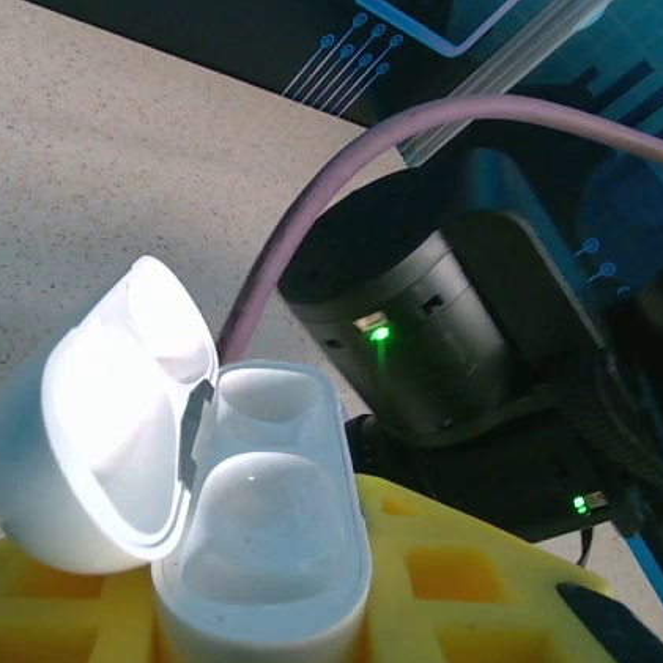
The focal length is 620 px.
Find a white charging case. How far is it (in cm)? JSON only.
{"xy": [131, 454], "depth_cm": 6.5}
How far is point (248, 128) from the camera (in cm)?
66.2
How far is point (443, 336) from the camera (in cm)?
15.2
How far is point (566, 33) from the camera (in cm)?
79.5
